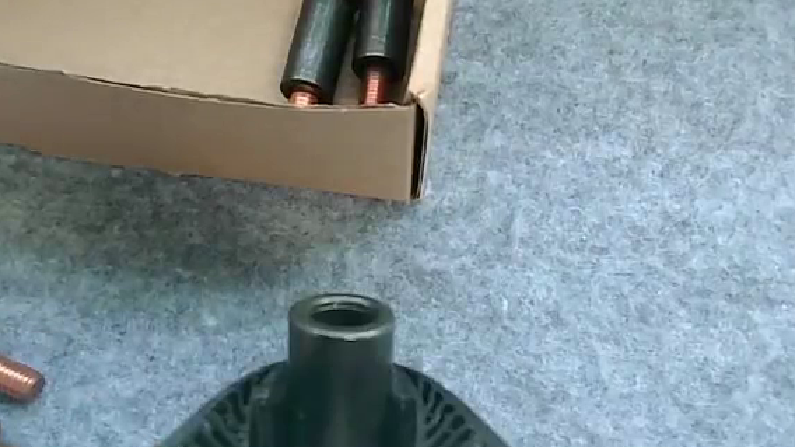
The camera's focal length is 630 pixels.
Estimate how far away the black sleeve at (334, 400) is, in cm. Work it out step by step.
Physical size: about 1.8 cm
Endpoints: (287, 400), (385, 402)
Apparent size = sqrt((385 - 287)^2 + (402 - 400)^2) = 98 px
Distance from the camera = focal length * physical size / apparent size = 630 * 1.8 / 98 = 11.6 cm
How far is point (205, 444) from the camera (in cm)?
10.0
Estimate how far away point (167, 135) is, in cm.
18.2
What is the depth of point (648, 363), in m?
0.195
